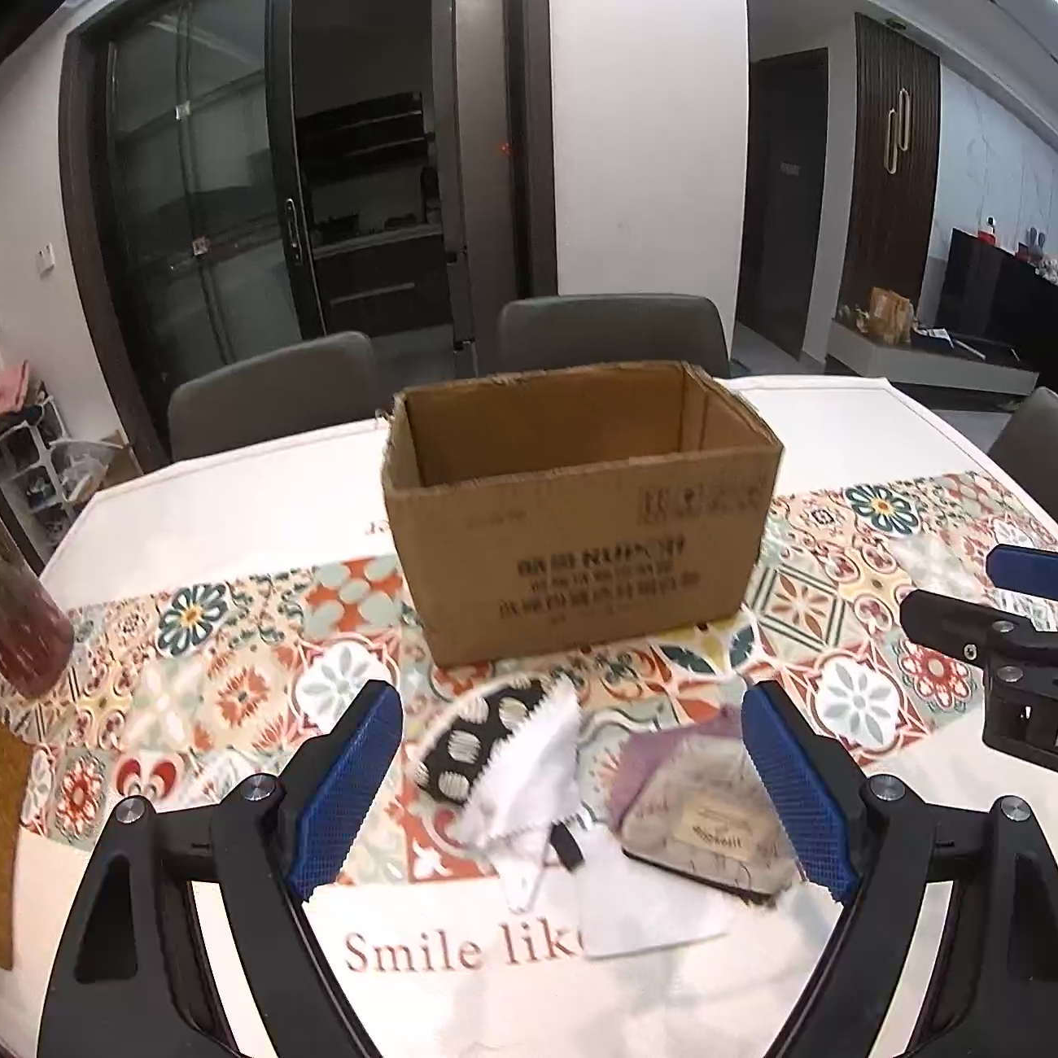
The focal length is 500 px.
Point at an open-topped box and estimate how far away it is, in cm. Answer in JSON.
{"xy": [582, 522], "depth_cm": 27.7}
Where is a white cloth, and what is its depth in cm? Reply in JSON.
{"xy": [533, 782], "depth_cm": 25.9}
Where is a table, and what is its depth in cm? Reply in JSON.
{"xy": [277, 505], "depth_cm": 50.6}
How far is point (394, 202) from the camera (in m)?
2.613
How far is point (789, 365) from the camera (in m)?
2.702
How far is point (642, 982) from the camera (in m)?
0.191
